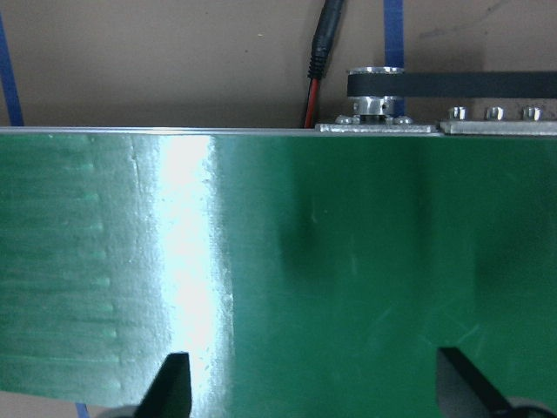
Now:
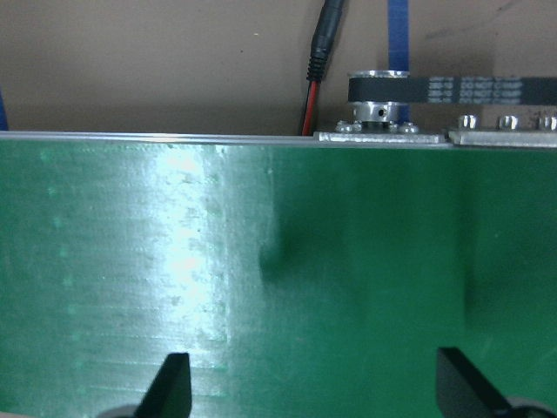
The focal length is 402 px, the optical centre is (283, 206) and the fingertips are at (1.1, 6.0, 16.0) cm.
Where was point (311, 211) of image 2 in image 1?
[314, 197]
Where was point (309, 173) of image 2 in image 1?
[311, 161]
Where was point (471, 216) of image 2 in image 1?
[463, 201]
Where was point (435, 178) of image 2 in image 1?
[428, 164]
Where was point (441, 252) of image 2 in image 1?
[438, 237]
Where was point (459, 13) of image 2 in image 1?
[451, 13]
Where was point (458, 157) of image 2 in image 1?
[448, 144]
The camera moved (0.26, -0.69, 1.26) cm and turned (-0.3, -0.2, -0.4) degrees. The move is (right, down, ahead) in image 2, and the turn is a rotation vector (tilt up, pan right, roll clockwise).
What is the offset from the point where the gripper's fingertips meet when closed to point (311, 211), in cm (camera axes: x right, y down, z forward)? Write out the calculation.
In image 1: (314, 197)
Lens distortion: small
Without the rotation = (314, 197) rotated by (0.3, 0.2, 0.4) degrees = (315, 195)
Disparity in y = 195 - 211 = -16 px
Pixels from centre = 195 - 206 = -11 px
Depth = (focal length · move down - pixels from centre · move ahead) / disparity = (402 · (-0.69) - (-11) · 1.26) / (-16) = (-277.38 - (-13.86)) / (-16) = -263.52 / (-16) = 16.5 cm
Right of the camera = (x - centre x) · depth / focal length = (311 - 283) · 16.5 / 402 = 1.1 cm
Down from the camera = (y - centre y) · depth / focal length = (211 - 206) · 16.5 / 402 = 0.2 cm
From the fingertips = (right, down, depth) - fingertips = (1.1, 0.2, 16.5) - (1.1, 6.0, 16.0) = (0.0, -5.8, 0.5) cm
Between the fingers? no
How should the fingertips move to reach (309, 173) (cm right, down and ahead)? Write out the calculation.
In image 1: (311, 161)
Lens distortion: small
Without the rotation = (311, 161) rotated by (0.3, 0.2, 0.4) degrees = (313, 159)
Disparity in y = 159 - 173 = -14 px
Pixels from centre = 159 - 206 = -47 px
Depth = (focal length · move down - pixels from centre · move ahead) / disparity = (402 · (-0.69) - (-47) · 1.26) / (-14) = (-277.38 - (-59.22)) / (-14) = -218.16 / (-14) = 15.6 cm
Right of the camera = (x - centre x) · depth / focal length = (309 - 283) · 15.6 / 402 = 1.0 cm
Down from the camera = (y - centre y) · depth / focal length = (173 - 206) · 15.6 / 402 = -1.3 cm
From the fingertips = (right, down, depth) - fingertips = (1.0, -1.3, 15.6) - (1.1, 6.0, 16.0) = (-0.1, -7.3, -0.4) cm
Between the fingers? no
